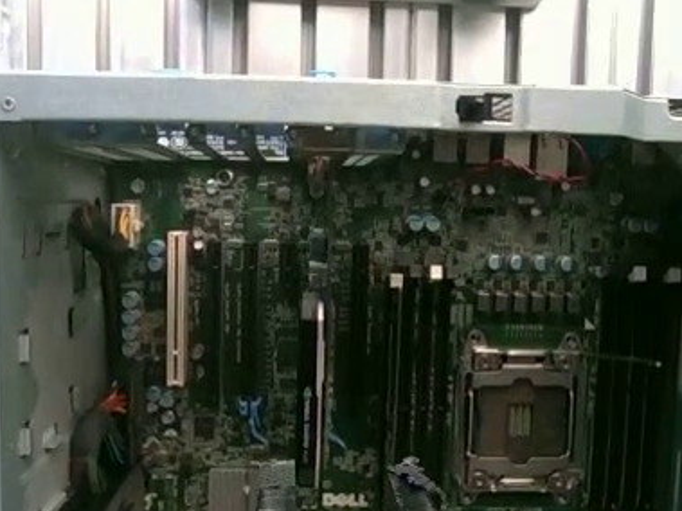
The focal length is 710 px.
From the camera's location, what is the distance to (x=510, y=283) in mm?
409

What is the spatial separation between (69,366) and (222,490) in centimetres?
12.2

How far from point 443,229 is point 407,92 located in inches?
6.47

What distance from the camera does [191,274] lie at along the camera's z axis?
1.298 ft

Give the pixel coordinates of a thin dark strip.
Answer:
(308, 393)

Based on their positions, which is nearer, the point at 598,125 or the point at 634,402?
the point at 598,125

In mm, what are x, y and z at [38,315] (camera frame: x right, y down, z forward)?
(-128, 26, 293)

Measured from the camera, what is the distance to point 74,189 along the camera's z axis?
1.100 feet

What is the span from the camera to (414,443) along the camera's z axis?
40.8 cm

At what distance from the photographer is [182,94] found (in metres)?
0.24

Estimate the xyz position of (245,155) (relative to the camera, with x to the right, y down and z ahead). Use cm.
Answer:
(-5.0, -5.2, 36.7)

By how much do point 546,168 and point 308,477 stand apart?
0.21 metres

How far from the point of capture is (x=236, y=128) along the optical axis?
0.912 ft

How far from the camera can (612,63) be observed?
16.81 inches

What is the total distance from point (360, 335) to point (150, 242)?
0.426 feet

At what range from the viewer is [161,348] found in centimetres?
39.8

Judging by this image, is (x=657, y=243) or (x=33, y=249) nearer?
(x=33, y=249)

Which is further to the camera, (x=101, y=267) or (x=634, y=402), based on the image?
(x=634, y=402)
